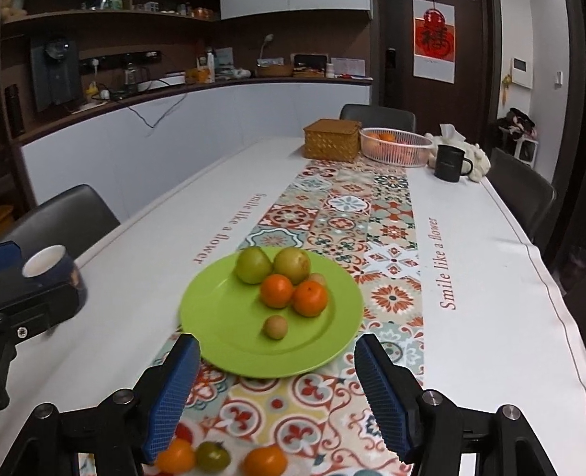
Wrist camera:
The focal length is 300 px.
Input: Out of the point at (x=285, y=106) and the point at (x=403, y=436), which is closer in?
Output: The point at (x=403, y=436) is the nearer one.
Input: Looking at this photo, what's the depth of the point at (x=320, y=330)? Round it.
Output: Approximately 31 cm.
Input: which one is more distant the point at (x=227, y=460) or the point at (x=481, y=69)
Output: the point at (x=481, y=69)
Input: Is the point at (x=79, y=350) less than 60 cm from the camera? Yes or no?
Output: yes
